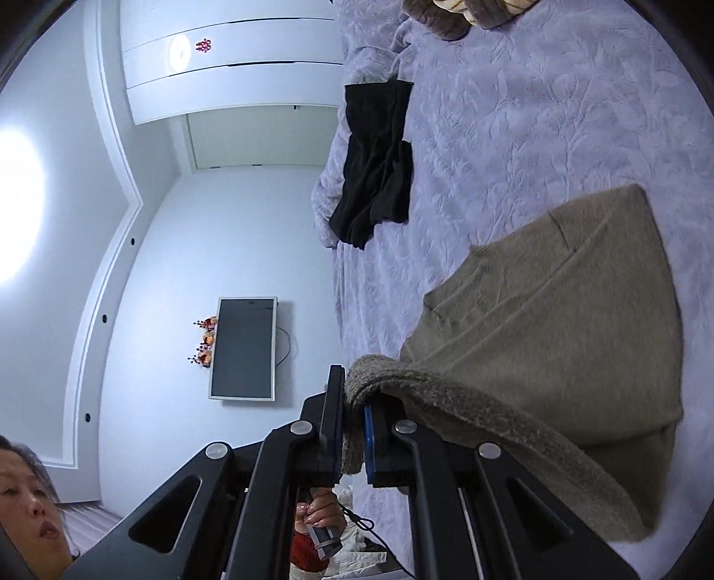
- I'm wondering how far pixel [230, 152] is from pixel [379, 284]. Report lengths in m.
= 2.575
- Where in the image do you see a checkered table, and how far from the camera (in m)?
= checkered table not found
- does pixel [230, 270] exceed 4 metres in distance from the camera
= no
